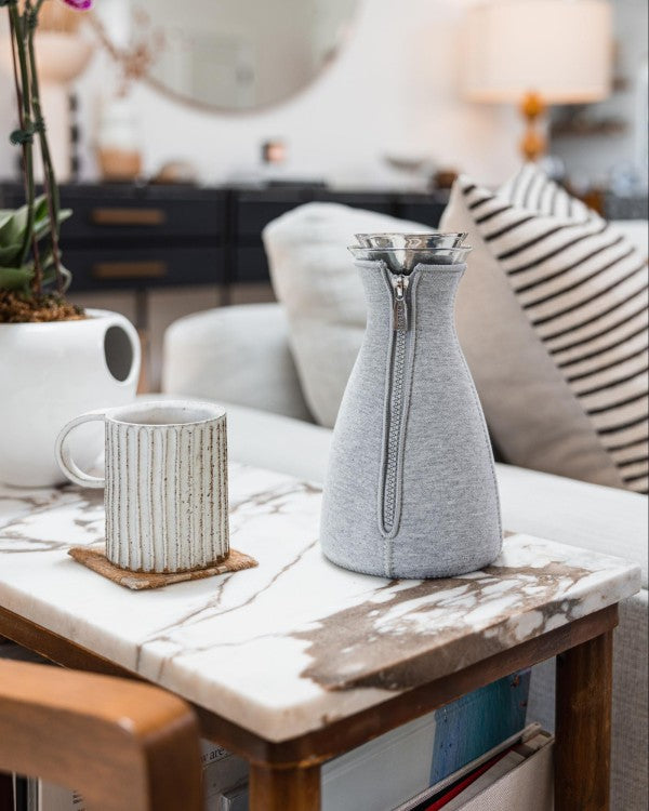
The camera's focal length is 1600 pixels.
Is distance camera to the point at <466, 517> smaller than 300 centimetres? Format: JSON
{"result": true}
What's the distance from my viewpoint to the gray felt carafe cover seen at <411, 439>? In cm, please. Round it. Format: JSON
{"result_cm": 114}
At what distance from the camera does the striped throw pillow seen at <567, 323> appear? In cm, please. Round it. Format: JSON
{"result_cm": 163}
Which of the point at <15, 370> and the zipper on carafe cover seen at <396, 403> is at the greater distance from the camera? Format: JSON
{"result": "point at <15, 370>"}
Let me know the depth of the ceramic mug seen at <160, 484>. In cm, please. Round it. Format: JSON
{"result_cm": 114}
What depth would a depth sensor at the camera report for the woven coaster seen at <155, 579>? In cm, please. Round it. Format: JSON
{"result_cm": 114}
